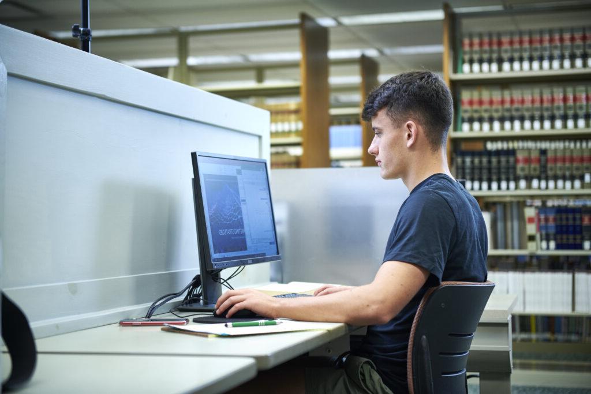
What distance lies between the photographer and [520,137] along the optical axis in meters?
4.87

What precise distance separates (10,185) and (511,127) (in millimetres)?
4052

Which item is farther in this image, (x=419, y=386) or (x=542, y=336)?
(x=542, y=336)

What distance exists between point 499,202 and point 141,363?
4151 millimetres

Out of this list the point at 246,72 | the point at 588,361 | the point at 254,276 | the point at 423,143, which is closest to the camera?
the point at 423,143

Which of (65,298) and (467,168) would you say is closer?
(65,298)

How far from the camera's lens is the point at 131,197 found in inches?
62.7

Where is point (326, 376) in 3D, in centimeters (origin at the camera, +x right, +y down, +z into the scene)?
(7, 42, 148)

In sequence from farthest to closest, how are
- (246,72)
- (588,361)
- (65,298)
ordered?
1. (246,72)
2. (588,361)
3. (65,298)

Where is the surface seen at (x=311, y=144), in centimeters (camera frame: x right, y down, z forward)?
(13, -43, 521)

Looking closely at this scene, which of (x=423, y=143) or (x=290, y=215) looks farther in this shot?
(x=290, y=215)

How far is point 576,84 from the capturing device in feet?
15.8

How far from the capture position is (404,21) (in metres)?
6.00

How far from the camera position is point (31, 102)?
128 cm

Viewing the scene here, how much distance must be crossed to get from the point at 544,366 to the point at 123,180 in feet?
11.3

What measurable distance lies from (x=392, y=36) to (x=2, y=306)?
19.9 ft

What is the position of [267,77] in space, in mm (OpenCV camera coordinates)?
(-350, -1503, 7957)

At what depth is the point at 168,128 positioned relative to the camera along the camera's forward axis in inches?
69.1

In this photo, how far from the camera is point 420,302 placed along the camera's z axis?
1408mm

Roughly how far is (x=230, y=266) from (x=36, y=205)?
54 cm

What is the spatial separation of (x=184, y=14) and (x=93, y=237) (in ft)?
15.7

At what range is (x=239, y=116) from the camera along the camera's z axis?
2164 mm

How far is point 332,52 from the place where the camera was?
7113mm
